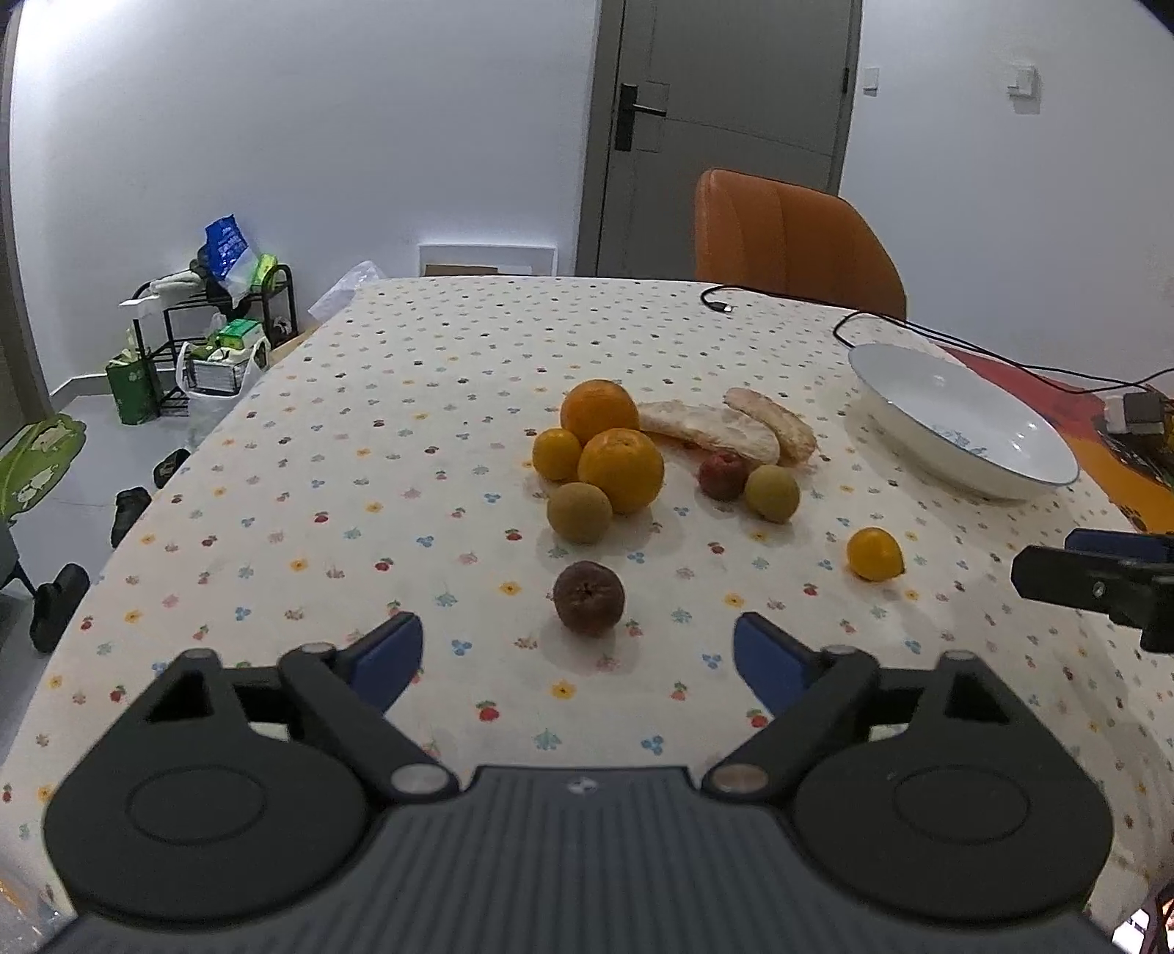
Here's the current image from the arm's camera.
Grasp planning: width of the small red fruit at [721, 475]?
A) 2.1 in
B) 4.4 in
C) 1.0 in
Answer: C) 1.0 in
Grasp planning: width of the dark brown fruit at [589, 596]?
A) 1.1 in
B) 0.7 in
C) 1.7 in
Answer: A) 1.1 in
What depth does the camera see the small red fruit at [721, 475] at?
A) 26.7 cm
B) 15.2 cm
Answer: A) 26.7 cm
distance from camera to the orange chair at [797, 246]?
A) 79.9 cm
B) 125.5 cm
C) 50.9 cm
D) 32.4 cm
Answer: A) 79.9 cm
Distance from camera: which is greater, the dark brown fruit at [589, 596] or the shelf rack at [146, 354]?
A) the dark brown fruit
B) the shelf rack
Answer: B) the shelf rack
